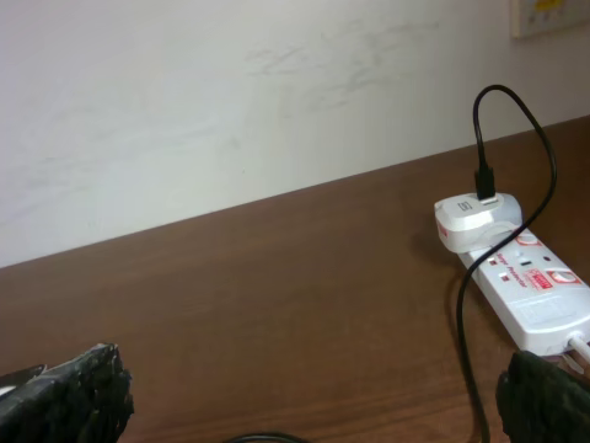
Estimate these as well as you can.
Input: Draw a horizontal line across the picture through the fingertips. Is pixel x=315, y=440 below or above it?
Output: below
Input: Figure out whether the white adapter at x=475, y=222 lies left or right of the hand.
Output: right
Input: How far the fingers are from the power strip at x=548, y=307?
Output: 24.8 centimetres
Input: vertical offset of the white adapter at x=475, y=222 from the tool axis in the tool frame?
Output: down: 7.4 centimetres
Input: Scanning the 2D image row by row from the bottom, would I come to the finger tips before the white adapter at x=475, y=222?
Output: yes
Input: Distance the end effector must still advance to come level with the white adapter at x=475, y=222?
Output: 24.3 centimetres
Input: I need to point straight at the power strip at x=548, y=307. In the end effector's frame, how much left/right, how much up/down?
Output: right: 16.2 centimetres; down: 10.1 centimetres
